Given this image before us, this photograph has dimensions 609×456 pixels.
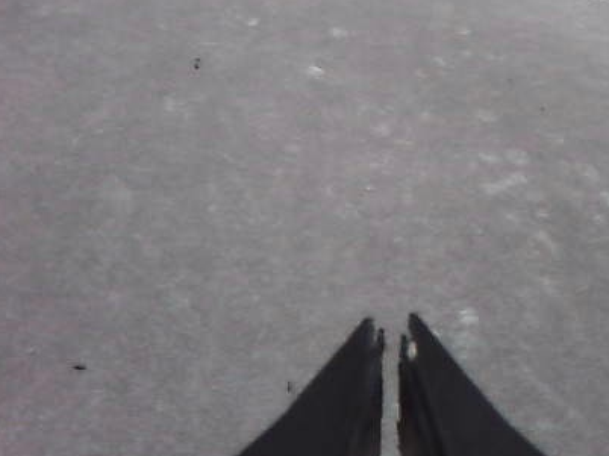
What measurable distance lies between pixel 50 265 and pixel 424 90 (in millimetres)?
277

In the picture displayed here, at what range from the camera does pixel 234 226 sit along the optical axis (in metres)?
0.330

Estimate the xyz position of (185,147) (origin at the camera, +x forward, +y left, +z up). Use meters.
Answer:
(0.377, 0.063, 0.043)

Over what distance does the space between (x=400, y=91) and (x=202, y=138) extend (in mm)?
151

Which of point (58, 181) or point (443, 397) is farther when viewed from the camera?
point (58, 181)

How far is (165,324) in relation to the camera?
27.8 centimetres

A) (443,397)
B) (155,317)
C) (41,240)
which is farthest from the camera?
(41,240)

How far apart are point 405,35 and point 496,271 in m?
0.285

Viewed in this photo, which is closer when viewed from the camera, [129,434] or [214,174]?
[129,434]

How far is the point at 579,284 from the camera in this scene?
32.2 centimetres

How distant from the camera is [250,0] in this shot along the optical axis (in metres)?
0.559

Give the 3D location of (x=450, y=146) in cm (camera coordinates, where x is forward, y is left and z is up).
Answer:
(41.2, -8.9, 5.0)

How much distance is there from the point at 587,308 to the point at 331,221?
0.128m

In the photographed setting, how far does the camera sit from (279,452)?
0.276 feet

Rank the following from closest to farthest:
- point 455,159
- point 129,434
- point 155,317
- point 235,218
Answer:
1. point 129,434
2. point 155,317
3. point 235,218
4. point 455,159

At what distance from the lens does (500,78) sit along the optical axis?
50.2 centimetres

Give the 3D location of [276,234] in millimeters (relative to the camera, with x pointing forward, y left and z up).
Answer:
(328, 13, -3)

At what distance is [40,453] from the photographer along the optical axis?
0.761 feet

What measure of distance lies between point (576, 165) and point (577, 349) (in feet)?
0.528

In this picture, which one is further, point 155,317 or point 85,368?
point 155,317

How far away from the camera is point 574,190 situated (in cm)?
38.9

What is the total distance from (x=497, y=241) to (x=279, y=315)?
0.407 feet

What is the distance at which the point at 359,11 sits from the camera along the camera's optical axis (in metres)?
0.577
